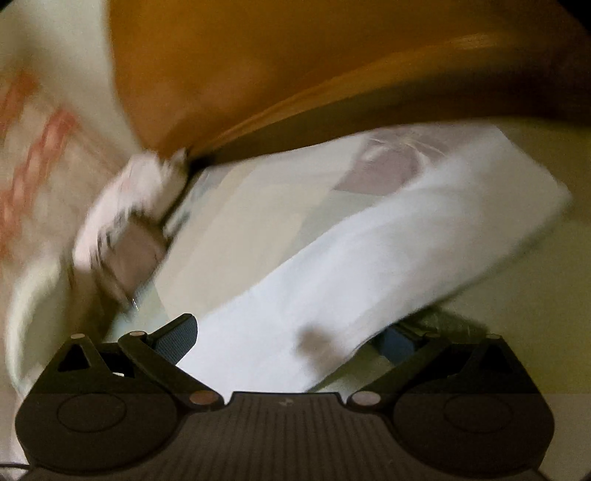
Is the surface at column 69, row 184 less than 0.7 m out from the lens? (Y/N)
N.
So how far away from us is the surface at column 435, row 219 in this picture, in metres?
It's about 0.152 m away.
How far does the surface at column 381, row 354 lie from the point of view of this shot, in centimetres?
Around 11.9 cm.
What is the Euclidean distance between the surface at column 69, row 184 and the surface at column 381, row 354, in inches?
About 100.1 in apart.
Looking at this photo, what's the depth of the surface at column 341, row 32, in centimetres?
Depth: 18.8 cm.
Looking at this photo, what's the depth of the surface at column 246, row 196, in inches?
16.1 in.
